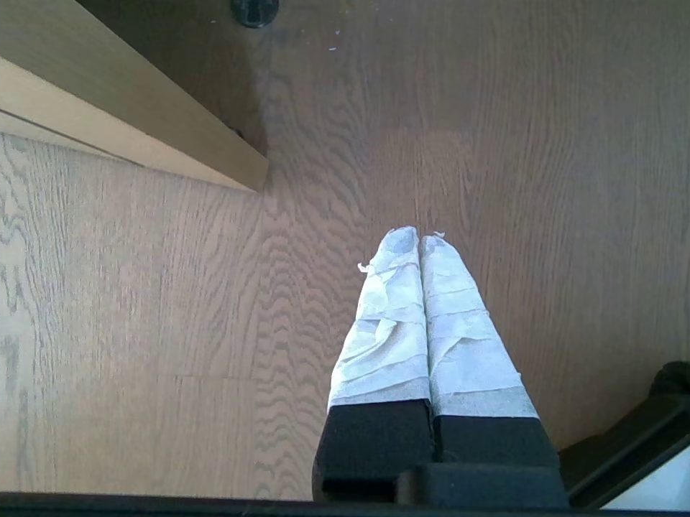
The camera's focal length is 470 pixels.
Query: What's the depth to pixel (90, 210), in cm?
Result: Roughly 61.7 cm.
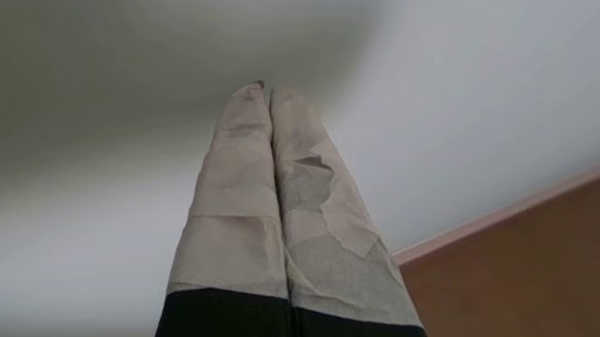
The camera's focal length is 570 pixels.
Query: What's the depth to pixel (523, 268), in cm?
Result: Roughly 84.8 cm.
